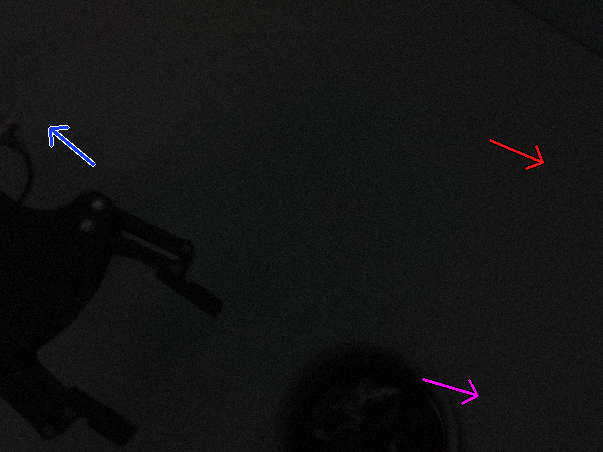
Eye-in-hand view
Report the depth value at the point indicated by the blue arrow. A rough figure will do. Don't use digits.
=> forty-five centimetres
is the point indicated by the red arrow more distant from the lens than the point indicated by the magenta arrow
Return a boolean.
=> true
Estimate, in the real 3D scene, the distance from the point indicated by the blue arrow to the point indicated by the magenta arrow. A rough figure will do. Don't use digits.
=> thirty-six centimetres
